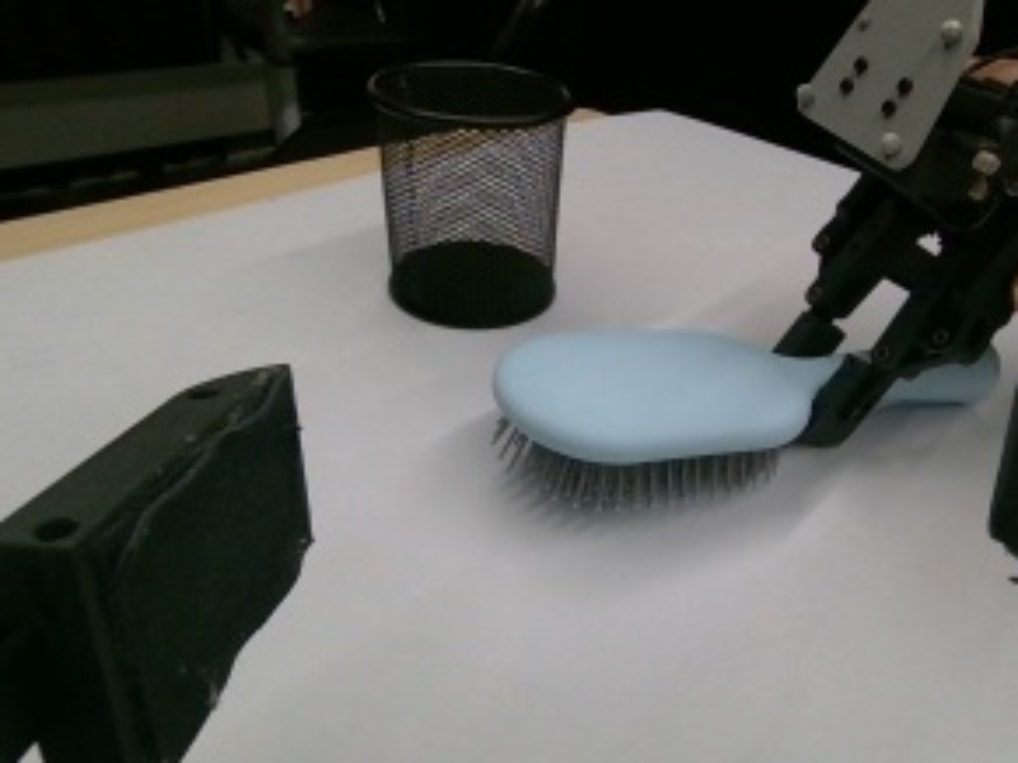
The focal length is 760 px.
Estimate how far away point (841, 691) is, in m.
0.22
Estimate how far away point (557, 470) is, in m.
0.28
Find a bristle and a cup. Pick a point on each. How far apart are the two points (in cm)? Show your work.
Bristle: pixel (589, 484), depth ~ 27.8 cm
Cup: pixel (495, 250), depth ~ 33.7 cm
Gap in the image plane ~ 10.6 cm
Depth gap = 33.7 - 27.8 = 5.9 cm
Straight-line distance = sqrt(gap in the image plane**2 + depth gap**2) = sqrt(10.6**2 + 5.9**2) = 12.1 cm
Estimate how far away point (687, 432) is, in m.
0.25
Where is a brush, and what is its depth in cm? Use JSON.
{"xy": [648, 414], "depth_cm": 25.2}
